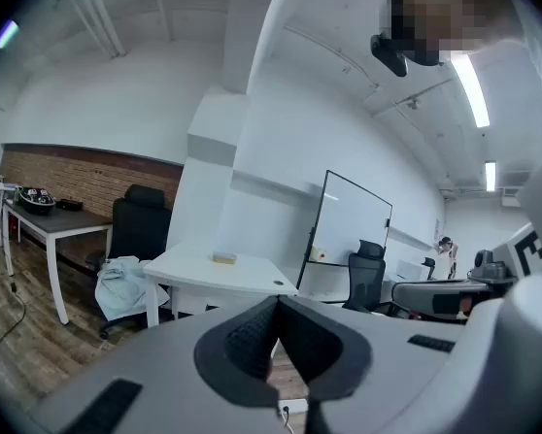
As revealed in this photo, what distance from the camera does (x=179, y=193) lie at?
3.582 ft

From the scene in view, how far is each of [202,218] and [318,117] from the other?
1.632 m

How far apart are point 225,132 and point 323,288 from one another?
2.021 meters

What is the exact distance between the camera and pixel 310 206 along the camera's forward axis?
5.296 ft

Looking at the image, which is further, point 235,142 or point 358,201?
point 358,201

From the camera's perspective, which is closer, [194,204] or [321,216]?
[194,204]

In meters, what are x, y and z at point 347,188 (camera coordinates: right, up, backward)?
(0.776, 0.296, -1.390)

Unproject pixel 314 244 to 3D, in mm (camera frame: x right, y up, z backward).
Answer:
(394, -246, -1283)

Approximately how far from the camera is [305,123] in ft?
4.703

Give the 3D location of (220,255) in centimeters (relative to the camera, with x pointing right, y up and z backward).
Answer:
(-32.8, -25.2, -90.9)

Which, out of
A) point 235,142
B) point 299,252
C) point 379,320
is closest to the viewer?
point 379,320

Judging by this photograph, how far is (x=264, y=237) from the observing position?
58.46 inches

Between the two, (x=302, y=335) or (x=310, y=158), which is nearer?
(x=302, y=335)

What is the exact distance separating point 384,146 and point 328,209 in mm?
1677

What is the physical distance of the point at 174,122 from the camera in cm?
109.6

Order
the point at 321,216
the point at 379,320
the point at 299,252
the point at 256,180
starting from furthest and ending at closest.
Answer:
the point at 299,252, the point at 256,180, the point at 321,216, the point at 379,320

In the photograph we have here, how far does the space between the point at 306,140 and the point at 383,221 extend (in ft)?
4.498

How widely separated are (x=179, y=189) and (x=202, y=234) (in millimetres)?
419

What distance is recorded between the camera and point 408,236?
6.865 ft

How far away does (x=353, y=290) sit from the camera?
1.127 metres

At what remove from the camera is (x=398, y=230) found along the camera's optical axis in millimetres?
1934

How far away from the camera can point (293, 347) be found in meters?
0.072

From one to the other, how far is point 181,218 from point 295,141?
4.252ft
